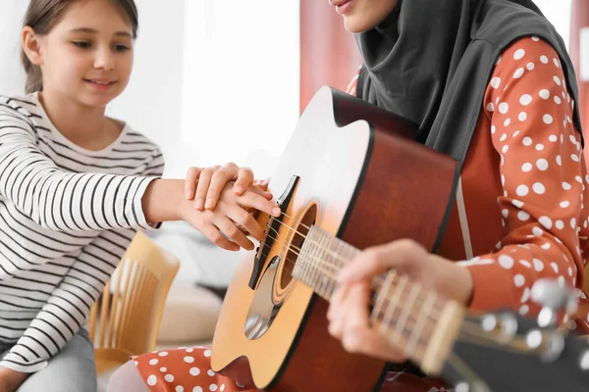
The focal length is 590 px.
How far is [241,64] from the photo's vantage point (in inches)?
105

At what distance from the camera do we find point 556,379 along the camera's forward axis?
47cm

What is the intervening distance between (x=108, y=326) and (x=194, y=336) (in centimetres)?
75

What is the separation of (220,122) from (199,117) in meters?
0.10

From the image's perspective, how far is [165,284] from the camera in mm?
1472

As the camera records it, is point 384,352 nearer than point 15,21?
Yes

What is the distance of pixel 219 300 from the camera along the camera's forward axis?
8.20ft

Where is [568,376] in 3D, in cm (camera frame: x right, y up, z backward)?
(21, -14, -46)

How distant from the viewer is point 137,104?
8.72 ft

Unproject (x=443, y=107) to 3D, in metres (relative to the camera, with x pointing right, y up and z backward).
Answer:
(0.23, 0.13, -0.90)

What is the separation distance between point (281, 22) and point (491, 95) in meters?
1.93

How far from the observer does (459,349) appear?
445mm

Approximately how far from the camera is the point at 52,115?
1277 mm

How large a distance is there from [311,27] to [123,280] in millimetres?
1324

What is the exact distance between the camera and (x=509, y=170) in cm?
75

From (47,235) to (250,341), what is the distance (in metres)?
0.61

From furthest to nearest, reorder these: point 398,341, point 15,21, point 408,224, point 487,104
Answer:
1. point 15,21
2. point 487,104
3. point 408,224
4. point 398,341

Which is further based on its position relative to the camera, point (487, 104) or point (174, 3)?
point (174, 3)

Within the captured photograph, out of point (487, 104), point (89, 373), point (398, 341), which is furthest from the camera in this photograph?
point (89, 373)

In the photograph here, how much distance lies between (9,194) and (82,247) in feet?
0.90

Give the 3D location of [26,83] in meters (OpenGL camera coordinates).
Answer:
(-0.65, 0.27, -1.44)

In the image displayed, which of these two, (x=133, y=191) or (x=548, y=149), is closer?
(x=548, y=149)

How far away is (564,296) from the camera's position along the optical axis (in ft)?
1.45
